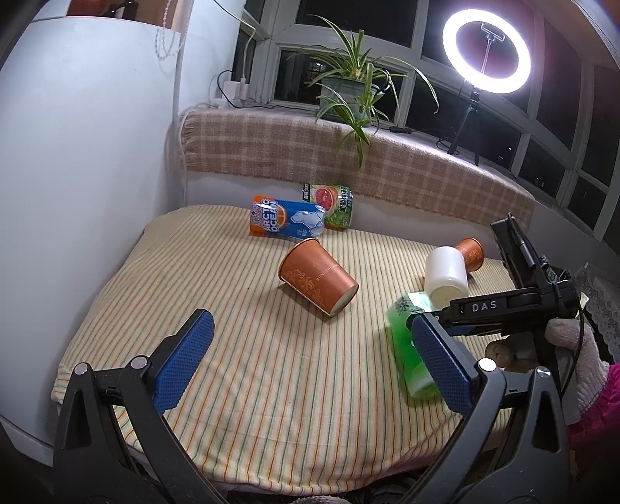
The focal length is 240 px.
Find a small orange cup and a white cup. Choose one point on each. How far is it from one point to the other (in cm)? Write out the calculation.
Small orange cup: at (309, 268), depth ≈ 27.6 cm
White cup: at (444, 275), depth ≈ 29.6 cm
Offset across the image ≈ 19.0 cm
Depth offset = 29.6 - 27.6 = 2.0 cm
Distance = sqrt(offset across the image^2 + depth offset^2) = sqrt(19.0^2 + 2.0^2) = 19.1 cm
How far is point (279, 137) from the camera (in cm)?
42.9
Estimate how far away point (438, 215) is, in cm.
50.1
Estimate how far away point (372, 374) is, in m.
0.227
